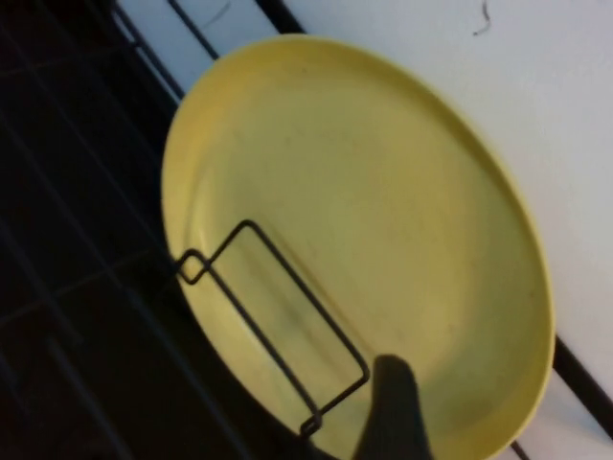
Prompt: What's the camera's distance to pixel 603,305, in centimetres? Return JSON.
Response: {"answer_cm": 24.7}

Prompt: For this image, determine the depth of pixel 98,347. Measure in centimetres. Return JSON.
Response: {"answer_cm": 29.8}

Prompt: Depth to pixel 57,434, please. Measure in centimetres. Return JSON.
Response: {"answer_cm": 27.0}

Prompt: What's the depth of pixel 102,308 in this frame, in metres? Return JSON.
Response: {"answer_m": 0.308}

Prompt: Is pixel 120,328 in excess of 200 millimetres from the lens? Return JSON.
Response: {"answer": true}

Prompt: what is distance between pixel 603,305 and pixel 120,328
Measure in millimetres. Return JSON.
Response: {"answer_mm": 232}

